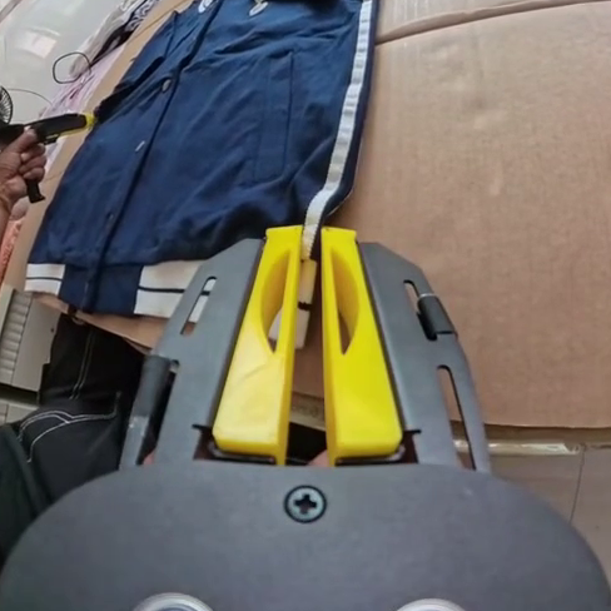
The camera's distance to the spot at pixel (559,93) comes out to 197 mm.
From the viewpoint of this photo, the spot at pixel (566,314) is 182 mm away.
distance from the spot at pixel (559,93) to the spot at pixel (29,376) is roughly 1874 mm
In terms of distance to the camera, between the spot at pixel (267,6) and the spot at pixel (308,48) the larger belongs to the spot at pixel (267,6).
The spot at pixel (570,453) and the spot at pixel (566,314) are 85 mm apart.
Measured from the camera, the spot at pixel (97,137) is 671 mm away.
The depth of the spot at pixel (29,376) is 1297 mm.
